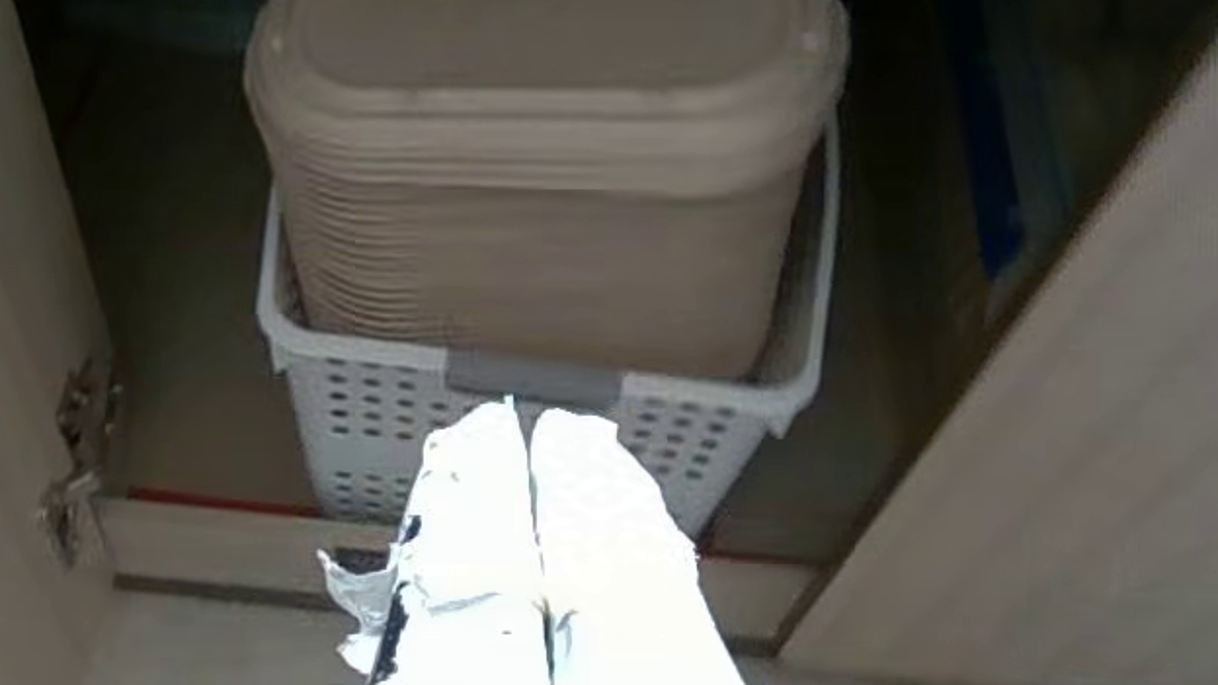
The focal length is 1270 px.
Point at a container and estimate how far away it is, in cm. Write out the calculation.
Pixel: (543, 90)
Edges: (247, 89), (804, 161)
Apparent span = sqrt((804 - 247)^2 + (161 - 89)^2) = 562 px
True span: about 22.6 cm
Depth = focal length * true span / apparent span = 1270 * 22.6 / 562 = 51.1 cm
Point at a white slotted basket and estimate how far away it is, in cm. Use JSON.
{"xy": [379, 393], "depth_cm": 60.8}
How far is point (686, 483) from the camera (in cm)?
66.0
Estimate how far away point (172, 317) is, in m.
0.803
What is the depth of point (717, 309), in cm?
55.7
